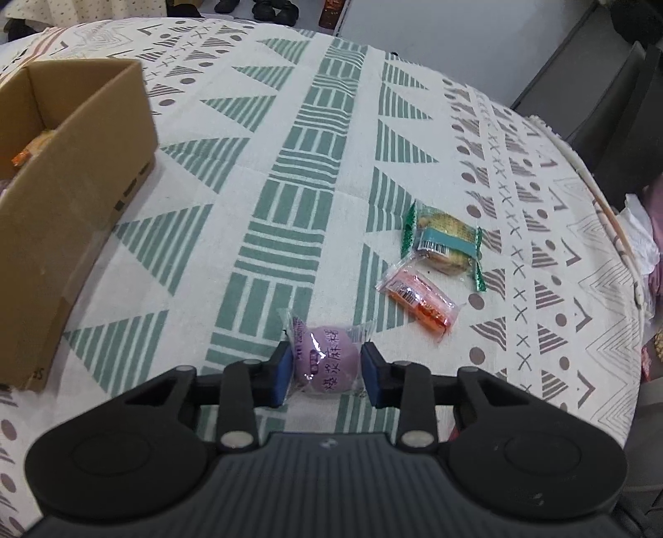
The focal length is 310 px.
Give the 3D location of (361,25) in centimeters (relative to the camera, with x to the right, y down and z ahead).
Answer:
(15.0, -110.1, 101.5)

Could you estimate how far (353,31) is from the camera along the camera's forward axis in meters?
1.052

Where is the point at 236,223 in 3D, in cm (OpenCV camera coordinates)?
(-6.3, -3.6, 20.7)

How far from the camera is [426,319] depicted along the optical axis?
0.205m

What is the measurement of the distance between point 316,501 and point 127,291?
178 mm

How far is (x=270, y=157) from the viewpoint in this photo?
240 mm

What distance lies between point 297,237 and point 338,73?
0.841ft

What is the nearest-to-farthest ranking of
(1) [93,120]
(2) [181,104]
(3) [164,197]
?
1. (1) [93,120]
2. (3) [164,197]
3. (2) [181,104]

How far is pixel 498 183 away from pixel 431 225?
15.4 cm

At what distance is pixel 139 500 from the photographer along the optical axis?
36 mm

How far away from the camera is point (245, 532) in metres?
0.035

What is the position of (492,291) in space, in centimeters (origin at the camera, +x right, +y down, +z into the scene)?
(14.4, 1.4, 24.2)

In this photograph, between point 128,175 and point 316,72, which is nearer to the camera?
point 128,175

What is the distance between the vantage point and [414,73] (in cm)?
37.2

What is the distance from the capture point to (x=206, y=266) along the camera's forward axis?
0.188 meters

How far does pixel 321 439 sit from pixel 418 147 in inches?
11.96

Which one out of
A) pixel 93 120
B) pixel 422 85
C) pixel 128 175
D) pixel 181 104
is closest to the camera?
pixel 93 120

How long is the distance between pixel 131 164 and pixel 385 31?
137.2cm

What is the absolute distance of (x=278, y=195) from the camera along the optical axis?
0.740 feet

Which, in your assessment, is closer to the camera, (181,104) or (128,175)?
(128,175)

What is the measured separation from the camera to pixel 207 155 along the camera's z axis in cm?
22.6

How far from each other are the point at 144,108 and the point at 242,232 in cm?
11.2
